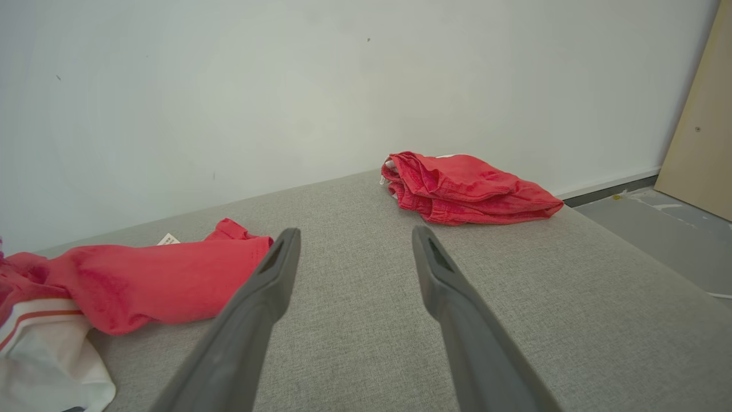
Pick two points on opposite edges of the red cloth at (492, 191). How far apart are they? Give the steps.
Physical size ≈ 18.1 cm
Edge pixels: (388, 186), (551, 194)
Size in pixels = √((551 - 388)² + (194 - 186)²) = 163 px
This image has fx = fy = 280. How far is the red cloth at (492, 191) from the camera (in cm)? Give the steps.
Depth = focal length · physical size / size in pixels = 280 · 18.1 / 163 = 31.1 cm
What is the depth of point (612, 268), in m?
0.243
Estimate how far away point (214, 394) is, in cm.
5.4
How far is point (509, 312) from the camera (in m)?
0.212
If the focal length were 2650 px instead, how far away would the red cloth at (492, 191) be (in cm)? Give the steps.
Depth = focal length · physical size / size in pixels = 2650 · 18.1 / 163 = 294.3 cm
